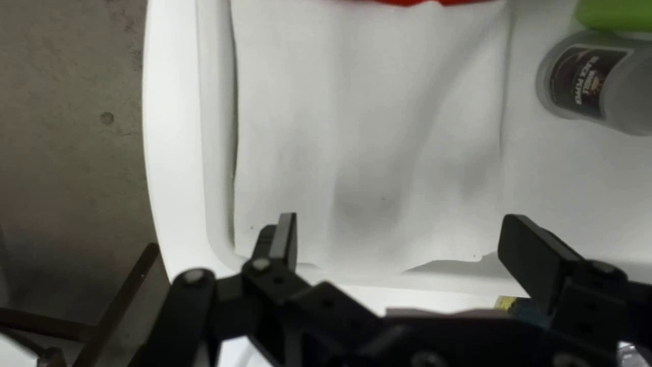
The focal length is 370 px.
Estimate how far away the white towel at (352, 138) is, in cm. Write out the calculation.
Physical span ≈ 14.0 cm
Edge pixels: (238, 138), (499, 138)
Span in the image = 499 - 238 = 261 px
Distance from the camera = focal length * physical span / span in the image = 370 * 14.0 / 261 = 19.8 cm
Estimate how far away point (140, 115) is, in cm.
101.2
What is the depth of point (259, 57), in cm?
19.1
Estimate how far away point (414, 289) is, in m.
0.236
